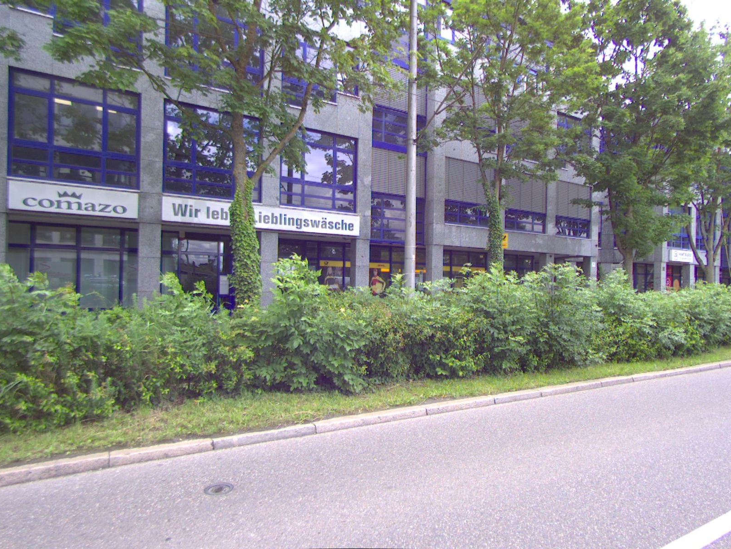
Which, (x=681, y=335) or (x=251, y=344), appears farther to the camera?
(x=681, y=335)

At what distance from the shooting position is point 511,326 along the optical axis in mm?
7317

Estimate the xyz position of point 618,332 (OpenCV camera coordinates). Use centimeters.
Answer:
(500, 110, 895)

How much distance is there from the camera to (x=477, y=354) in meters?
6.92

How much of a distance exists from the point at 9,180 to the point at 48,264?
11.8 feet

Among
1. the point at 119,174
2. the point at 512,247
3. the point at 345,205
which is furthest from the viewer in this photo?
the point at 512,247

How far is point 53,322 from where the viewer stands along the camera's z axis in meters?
4.34

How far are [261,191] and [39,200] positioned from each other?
621cm

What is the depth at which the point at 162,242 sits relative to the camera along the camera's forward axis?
643 inches

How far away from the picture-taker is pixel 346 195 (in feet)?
56.4

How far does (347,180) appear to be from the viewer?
17.9 meters

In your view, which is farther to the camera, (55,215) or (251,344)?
(55,215)

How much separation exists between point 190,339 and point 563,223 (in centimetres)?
2308

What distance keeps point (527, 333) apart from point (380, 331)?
108 inches

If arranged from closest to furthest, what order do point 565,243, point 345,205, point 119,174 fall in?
point 119,174
point 345,205
point 565,243

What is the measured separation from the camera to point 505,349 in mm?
7067

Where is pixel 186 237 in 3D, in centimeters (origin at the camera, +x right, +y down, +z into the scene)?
(-659, -131, 1645)

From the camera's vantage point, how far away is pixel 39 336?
4289 mm

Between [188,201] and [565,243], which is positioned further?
[565,243]

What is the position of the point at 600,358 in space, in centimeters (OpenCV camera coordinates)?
(462, 158, 890)

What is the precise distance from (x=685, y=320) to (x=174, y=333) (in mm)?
10874

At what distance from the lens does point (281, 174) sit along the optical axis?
51.9ft

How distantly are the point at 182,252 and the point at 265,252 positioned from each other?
3479 millimetres
